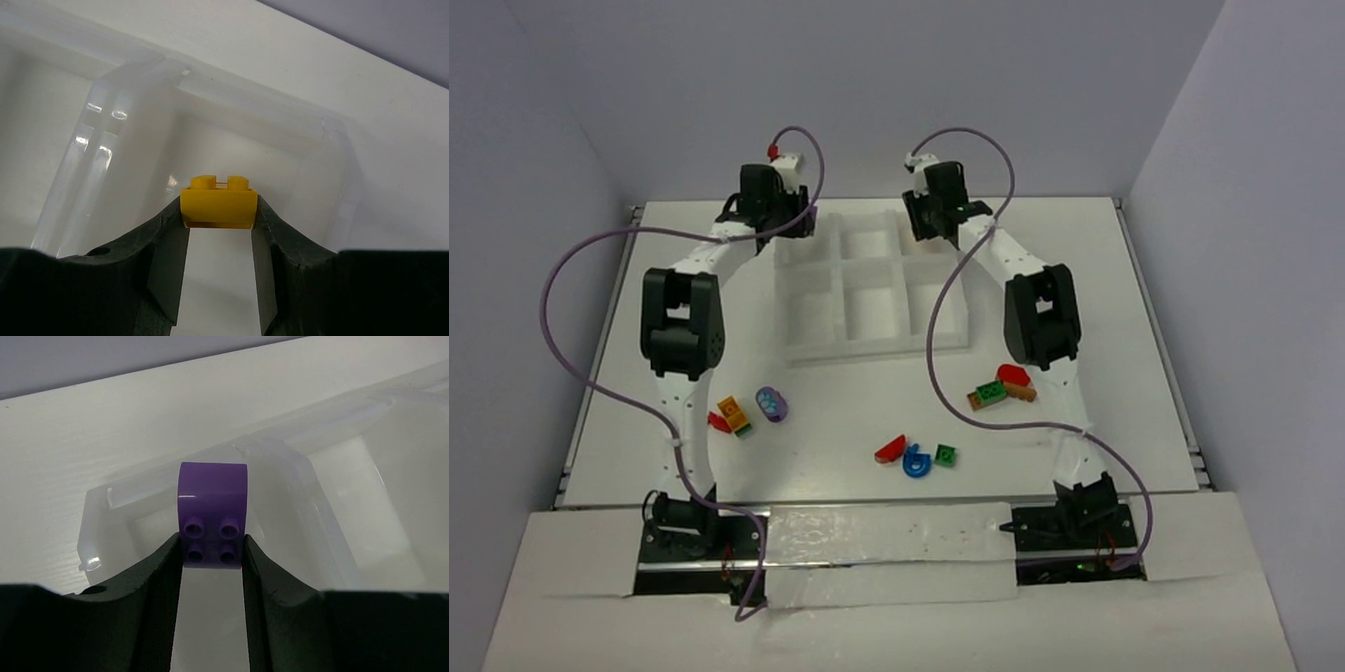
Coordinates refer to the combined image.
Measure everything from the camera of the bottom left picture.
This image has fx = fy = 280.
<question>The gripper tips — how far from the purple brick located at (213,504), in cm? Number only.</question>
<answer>3.3</answer>
